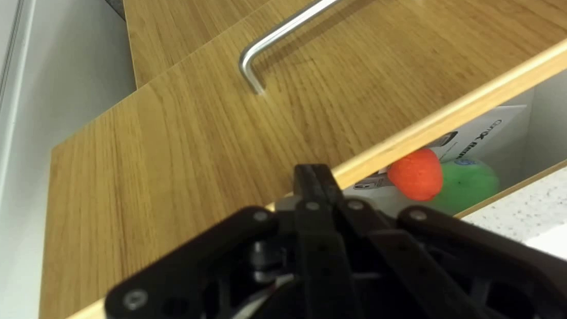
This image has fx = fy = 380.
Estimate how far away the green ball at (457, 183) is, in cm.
41.1
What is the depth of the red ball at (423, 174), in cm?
37.2
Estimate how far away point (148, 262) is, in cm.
20.3
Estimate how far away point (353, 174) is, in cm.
17.8
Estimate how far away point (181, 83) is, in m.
0.265
